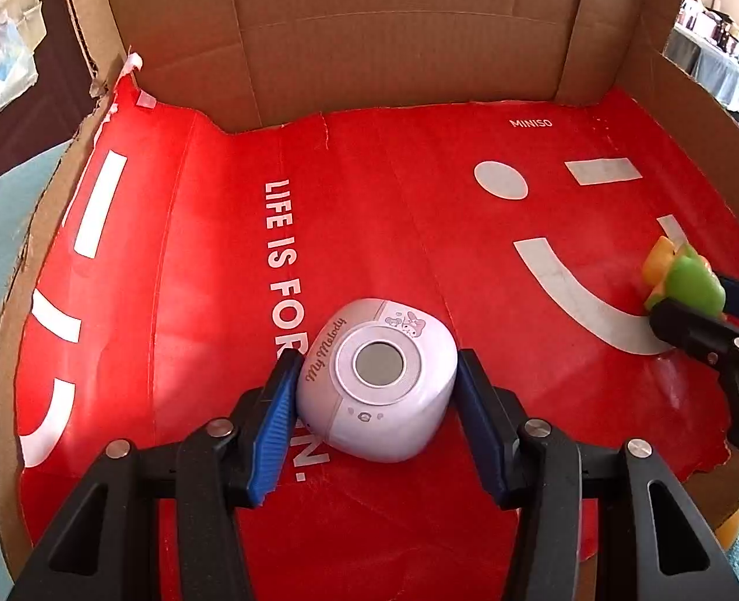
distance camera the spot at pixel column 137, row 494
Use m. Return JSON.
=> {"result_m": 0.056}
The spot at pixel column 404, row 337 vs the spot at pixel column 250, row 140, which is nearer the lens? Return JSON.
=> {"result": "spot at pixel column 404, row 337"}
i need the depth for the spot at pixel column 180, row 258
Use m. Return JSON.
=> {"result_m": 0.138}
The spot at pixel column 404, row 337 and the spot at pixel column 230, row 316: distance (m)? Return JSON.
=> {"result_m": 0.075}
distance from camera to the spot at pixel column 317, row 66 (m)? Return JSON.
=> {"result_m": 0.175}
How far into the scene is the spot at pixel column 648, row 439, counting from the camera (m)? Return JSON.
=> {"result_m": 0.111}
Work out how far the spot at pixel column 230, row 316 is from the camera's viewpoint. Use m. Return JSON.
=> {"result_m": 0.139}
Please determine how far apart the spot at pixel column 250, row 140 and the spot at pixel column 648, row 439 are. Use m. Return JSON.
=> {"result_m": 0.264}
